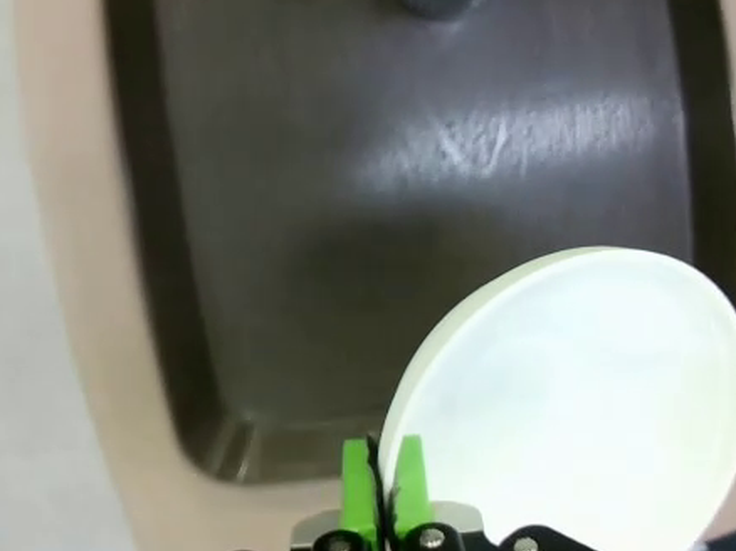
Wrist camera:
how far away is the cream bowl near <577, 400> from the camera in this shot Roughly 0.155 m.
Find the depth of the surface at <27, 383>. Estimated at 0.313 m.
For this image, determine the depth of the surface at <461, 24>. 0.273 m from the camera.
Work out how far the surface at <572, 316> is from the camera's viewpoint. It's about 0.144 m away.
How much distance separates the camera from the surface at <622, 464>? Roughly 0.159 m.
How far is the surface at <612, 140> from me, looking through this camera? Estimated at 0.293 m.
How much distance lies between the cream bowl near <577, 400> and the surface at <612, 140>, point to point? Somewhere around 0.187 m.
